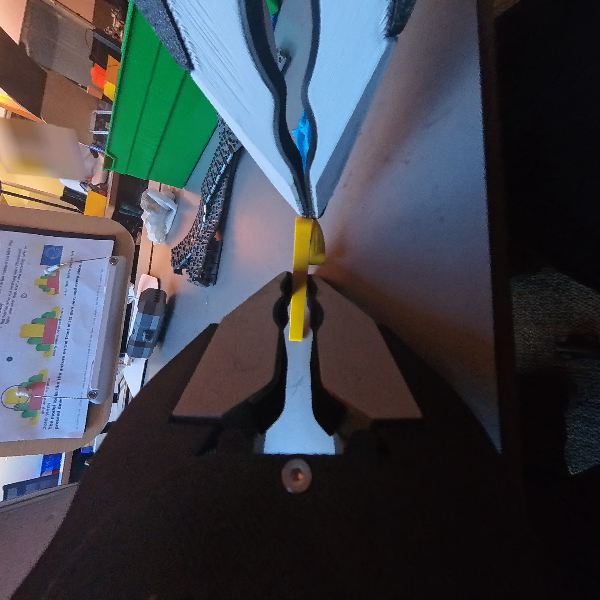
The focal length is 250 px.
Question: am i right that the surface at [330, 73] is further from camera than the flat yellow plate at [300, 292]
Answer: No

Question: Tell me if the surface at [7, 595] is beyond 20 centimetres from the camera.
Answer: Yes

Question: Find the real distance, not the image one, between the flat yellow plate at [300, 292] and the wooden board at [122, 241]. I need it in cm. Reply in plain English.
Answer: distance from the flat yellow plate at [300, 292] to the wooden board at [122, 241] is roughly 39.8 centimetres

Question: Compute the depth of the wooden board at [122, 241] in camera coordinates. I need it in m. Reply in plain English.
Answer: The distance between the lens and the wooden board at [122, 241] is 0.401 metres.

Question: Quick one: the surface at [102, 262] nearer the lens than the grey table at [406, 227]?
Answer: No

